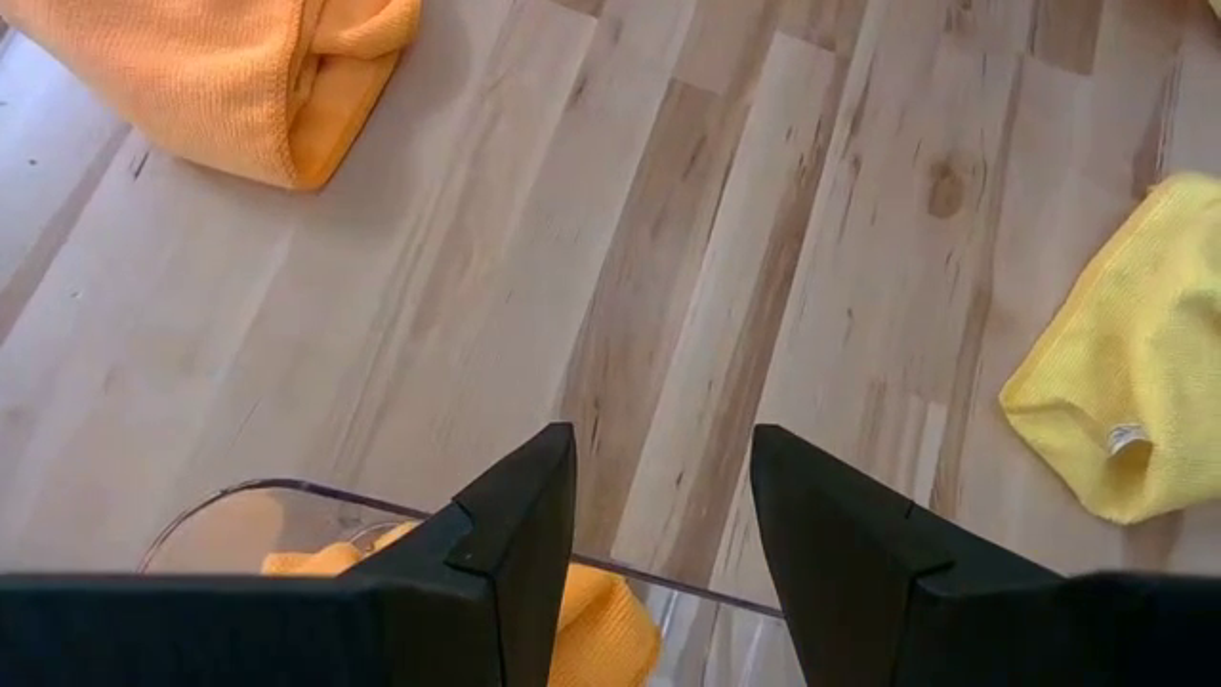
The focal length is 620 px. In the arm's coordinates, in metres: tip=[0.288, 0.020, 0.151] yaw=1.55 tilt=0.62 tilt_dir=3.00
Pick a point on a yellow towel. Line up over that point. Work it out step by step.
Yellow towel: pixel (1126, 382)
Going straight down, the gripper lands at: (608, 494)
Error right in the image ≈ 0.237 m
Error up in the image ≈ 0.049 m
Image right, in the arm's axes = (cos(yaw), sin(yaw)) = (cos(1.55), sin(1.55)) = (0.021, 1.000)
Image up, in the arm's axes = (-sin(yaw), cos(yaw)) = (-1.000, 0.021)
Move = error right × image right + error up × image up = 0.237 × (0.021, 1.000) + 0.049 × (-1.000, 0.021) = (-0.044, 0.238) m
New position = tip + move = (0.288, 0.020) + (-0.044, 0.238) = (0.244, 0.258) m
Distance to move = √((-0.044)² + 0.238²) = 0.242 m
Lined up already (within 0.02 m)? 0.242 ≥ 0.02, so no
